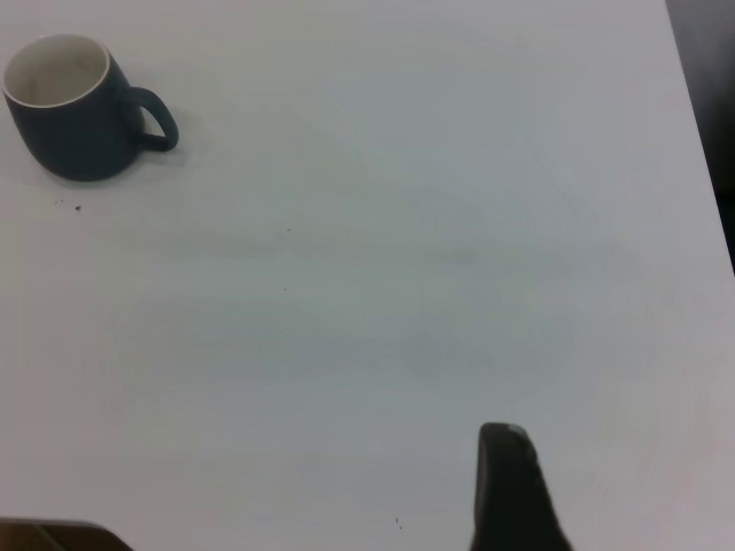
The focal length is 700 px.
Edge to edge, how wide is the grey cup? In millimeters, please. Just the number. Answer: 96
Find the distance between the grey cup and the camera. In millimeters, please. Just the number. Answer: 529
